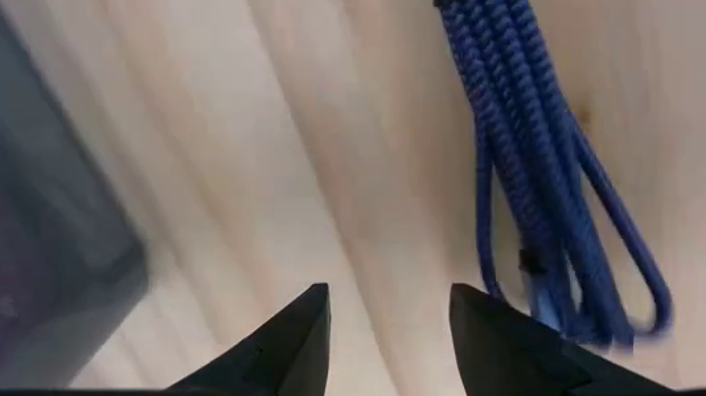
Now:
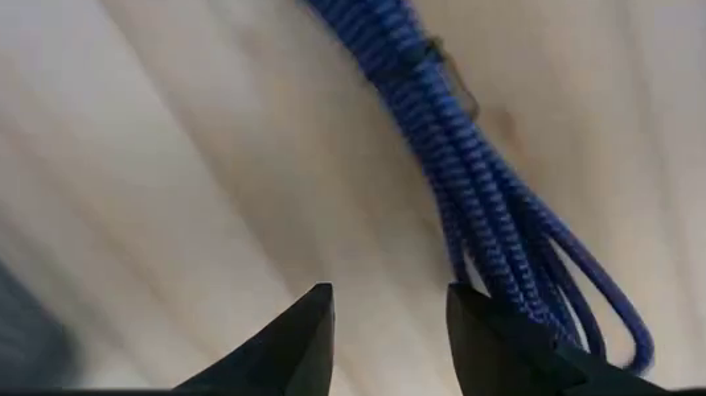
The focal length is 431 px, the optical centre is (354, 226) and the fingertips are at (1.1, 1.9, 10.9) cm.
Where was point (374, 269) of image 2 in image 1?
[425, 244]
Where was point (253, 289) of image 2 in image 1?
[312, 241]
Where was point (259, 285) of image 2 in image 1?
[318, 239]
